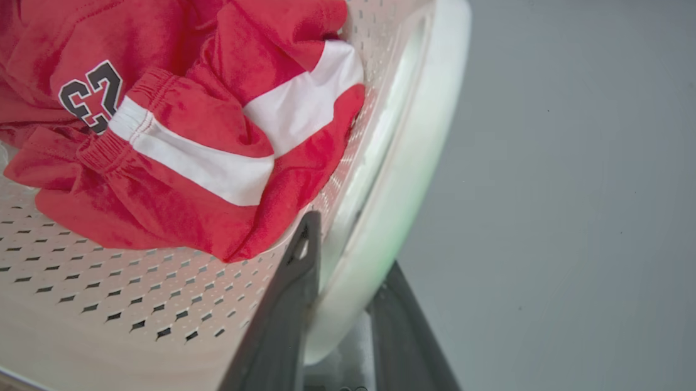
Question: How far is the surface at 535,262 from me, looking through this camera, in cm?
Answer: 45.6 centimeters

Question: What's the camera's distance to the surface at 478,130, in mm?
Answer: 446 millimeters

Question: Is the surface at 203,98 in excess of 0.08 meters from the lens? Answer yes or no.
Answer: yes

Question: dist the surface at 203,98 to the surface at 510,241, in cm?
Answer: 43.6 centimeters

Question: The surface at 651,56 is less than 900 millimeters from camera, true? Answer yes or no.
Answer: yes

